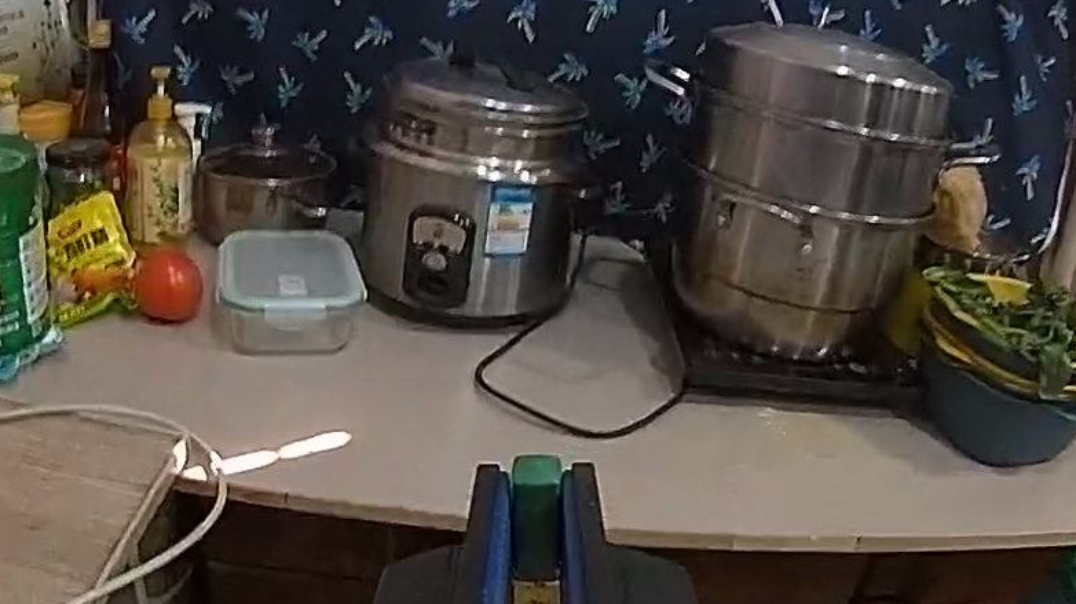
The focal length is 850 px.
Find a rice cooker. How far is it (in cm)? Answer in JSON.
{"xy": [471, 213], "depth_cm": 86.3}
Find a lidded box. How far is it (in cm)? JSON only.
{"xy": [286, 289], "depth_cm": 80.7}
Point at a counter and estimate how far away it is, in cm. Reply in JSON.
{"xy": [738, 447], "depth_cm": 77.2}
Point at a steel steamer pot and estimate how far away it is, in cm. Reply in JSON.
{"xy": [813, 187], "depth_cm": 78.2}
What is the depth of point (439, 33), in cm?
108.7
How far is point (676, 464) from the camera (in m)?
0.737
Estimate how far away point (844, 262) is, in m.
0.809
